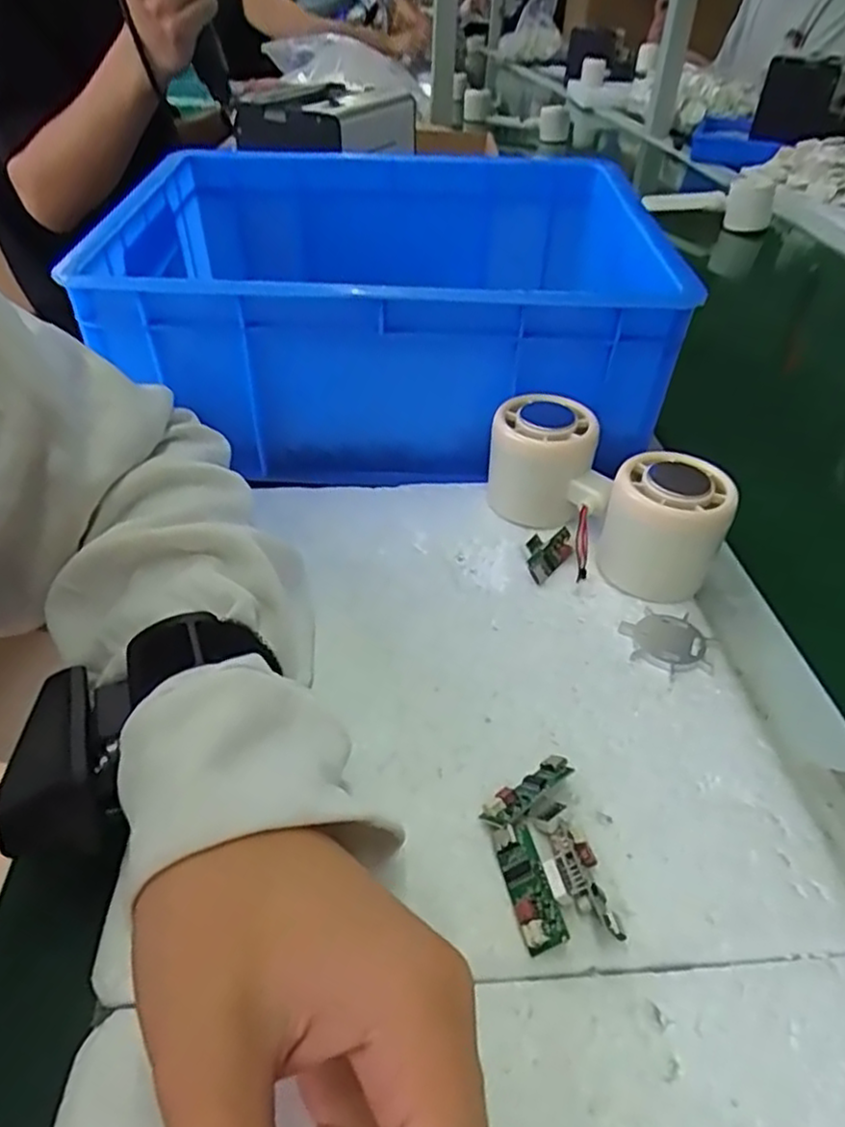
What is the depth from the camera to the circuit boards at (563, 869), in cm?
24.3
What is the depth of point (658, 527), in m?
0.32
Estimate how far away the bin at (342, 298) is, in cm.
47.4
